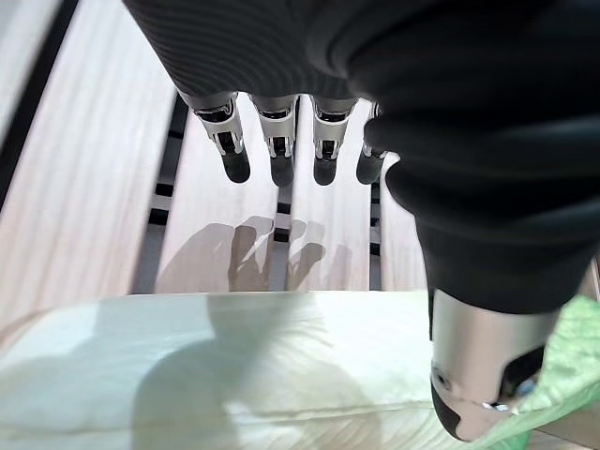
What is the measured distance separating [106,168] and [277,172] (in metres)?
0.093

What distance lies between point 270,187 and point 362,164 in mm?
64

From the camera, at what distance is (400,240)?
0.225 metres

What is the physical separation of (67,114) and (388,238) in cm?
21.2

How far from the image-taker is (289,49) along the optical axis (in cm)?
6.6

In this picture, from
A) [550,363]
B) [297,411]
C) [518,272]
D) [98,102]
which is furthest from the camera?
[98,102]

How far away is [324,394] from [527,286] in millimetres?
66

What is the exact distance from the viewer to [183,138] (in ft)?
0.595

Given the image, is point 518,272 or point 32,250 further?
point 32,250

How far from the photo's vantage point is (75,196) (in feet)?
0.505

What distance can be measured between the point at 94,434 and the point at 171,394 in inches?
0.86

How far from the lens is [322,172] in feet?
0.566

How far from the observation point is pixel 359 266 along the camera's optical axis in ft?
0.695

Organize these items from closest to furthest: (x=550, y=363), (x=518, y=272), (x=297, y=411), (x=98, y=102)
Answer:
1. (x=518, y=272)
2. (x=297, y=411)
3. (x=550, y=363)
4. (x=98, y=102)

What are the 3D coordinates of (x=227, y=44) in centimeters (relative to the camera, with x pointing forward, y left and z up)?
(6.8, 1.8, 4.6)

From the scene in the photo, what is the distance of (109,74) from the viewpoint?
168mm

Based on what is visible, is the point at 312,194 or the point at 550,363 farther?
the point at 312,194

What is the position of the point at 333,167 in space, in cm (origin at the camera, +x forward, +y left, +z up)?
(17.1, -1.6, 4.4)

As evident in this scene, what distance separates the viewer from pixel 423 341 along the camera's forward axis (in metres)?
0.112

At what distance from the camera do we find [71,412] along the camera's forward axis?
0.270 ft

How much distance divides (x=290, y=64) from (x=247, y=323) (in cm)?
8.0

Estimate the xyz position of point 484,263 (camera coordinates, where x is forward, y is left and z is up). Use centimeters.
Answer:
(4.9, -3.0, -0.3)

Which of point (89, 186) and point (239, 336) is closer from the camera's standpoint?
point (239, 336)
